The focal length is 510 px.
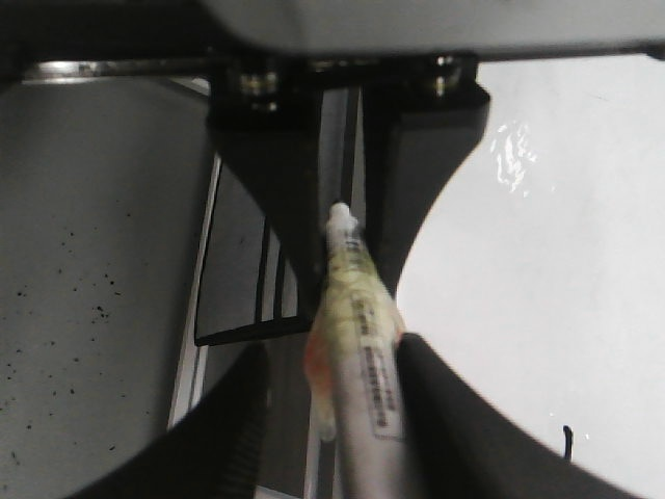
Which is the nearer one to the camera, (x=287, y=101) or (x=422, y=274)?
(x=287, y=101)

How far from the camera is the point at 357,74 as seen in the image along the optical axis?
10.9 centimetres

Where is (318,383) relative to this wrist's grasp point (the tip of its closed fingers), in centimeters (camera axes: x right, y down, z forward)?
(-0.5, 0.3, 0.7)

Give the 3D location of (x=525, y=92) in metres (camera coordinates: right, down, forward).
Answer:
(0.125, -0.097, 0.340)

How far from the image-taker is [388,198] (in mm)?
121

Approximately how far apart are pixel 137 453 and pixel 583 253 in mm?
279

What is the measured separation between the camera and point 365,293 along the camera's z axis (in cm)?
12.2

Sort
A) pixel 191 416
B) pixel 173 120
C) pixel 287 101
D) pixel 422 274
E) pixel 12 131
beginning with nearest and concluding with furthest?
pixel 191 416 < pixel 287 101 < pixel 422 274 < pixel 12 131 < pixel 173 120

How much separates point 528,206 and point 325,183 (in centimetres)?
20.8

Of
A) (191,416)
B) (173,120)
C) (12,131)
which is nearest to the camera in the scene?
(191,416)

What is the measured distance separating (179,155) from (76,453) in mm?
643

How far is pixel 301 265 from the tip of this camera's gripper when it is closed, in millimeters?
31

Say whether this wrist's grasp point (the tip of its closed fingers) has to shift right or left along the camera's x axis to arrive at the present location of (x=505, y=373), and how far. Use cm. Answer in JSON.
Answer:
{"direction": "right", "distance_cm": 9.3}

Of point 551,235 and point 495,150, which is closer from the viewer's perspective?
point 551,235

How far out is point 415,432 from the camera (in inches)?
3.66

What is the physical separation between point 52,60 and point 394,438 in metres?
0.102

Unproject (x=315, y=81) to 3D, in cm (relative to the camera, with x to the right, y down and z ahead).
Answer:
(-0.5, -3.4, 10.9)

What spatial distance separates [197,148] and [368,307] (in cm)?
116.9

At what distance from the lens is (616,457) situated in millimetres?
254

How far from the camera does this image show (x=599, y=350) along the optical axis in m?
0.273

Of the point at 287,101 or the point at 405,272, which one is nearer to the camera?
the point at 287,101

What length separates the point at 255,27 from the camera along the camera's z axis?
0.182ft

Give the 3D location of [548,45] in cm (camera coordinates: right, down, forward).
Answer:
(2.8, -2.6, 6.8)

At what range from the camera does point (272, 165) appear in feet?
0.354

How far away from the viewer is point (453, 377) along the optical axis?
0.094 m

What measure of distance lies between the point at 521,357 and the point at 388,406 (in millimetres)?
216

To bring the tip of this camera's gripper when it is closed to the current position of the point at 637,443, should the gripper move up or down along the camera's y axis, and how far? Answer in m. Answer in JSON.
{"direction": "down", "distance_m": 0.069}
